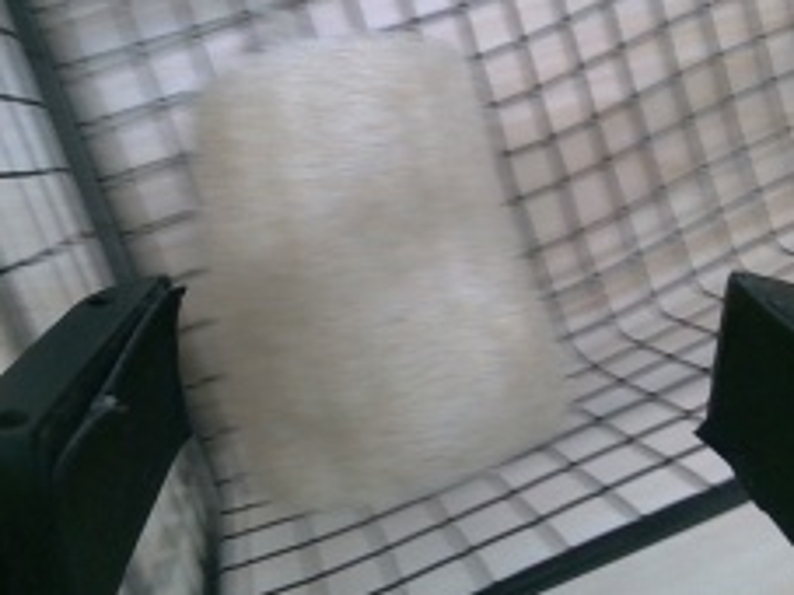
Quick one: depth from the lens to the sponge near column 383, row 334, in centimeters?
About 13 cm

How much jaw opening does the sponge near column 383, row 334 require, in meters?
About 0.06 m

